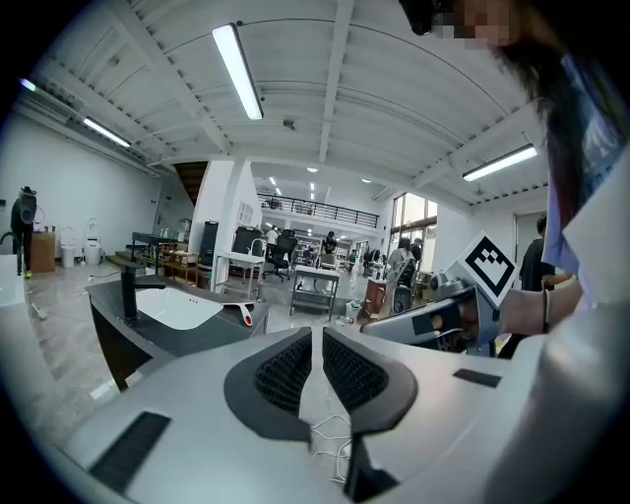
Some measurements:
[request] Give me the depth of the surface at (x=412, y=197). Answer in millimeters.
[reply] I'd estimate 5528 millimeters.
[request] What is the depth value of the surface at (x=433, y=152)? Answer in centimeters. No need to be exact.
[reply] I'd estimate 169 centimeters.
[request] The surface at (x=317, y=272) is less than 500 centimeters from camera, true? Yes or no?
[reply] yes
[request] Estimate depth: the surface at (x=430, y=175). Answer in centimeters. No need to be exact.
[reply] The depth is 209 centimeters.
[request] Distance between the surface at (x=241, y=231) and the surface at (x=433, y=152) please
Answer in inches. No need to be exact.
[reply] I get 146 inches.
